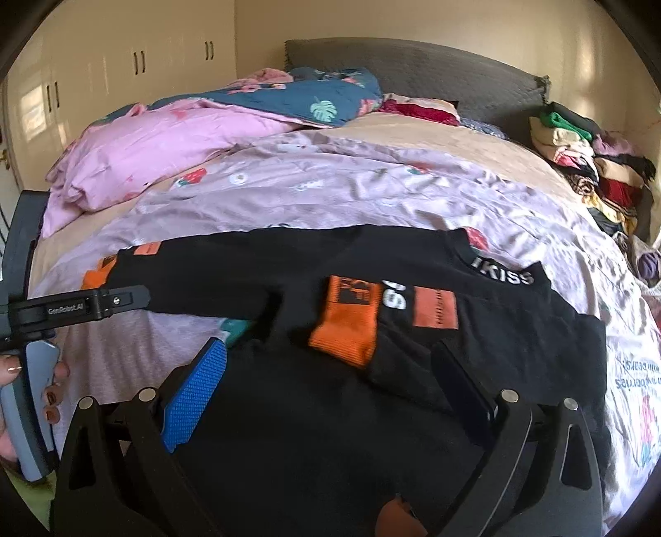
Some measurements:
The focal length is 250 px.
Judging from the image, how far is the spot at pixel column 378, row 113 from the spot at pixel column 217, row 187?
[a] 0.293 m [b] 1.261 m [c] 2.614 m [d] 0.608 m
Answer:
b
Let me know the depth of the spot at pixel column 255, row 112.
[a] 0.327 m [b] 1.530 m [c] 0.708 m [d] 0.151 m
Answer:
c
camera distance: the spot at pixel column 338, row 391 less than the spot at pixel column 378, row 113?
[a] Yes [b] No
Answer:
a
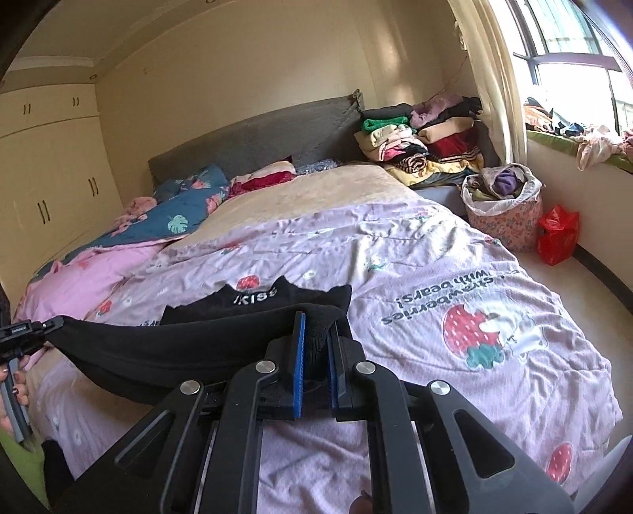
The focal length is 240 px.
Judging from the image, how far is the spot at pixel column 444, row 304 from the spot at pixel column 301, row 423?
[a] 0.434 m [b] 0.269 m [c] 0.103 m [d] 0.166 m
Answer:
b
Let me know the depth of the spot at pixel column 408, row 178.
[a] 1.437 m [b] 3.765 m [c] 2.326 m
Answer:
a
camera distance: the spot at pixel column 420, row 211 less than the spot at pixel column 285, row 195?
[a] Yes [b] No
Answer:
a
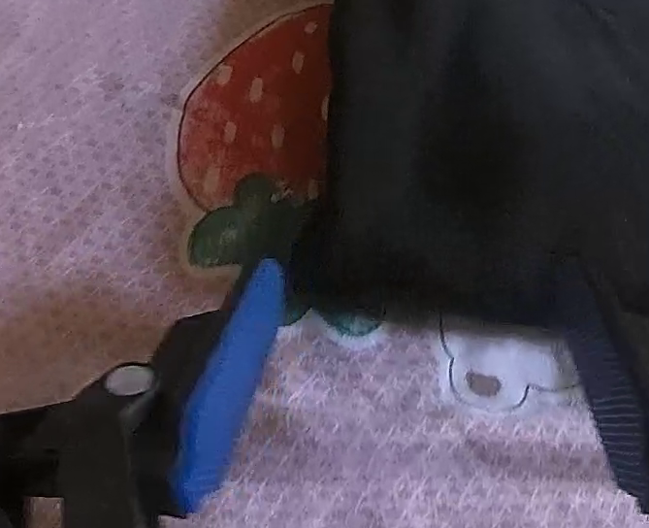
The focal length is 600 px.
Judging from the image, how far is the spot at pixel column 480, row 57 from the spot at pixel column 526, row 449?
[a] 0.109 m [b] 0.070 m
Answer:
a
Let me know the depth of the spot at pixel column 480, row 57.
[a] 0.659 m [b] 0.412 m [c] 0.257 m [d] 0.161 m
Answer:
d
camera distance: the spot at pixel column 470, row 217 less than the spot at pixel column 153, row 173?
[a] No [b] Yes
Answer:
b
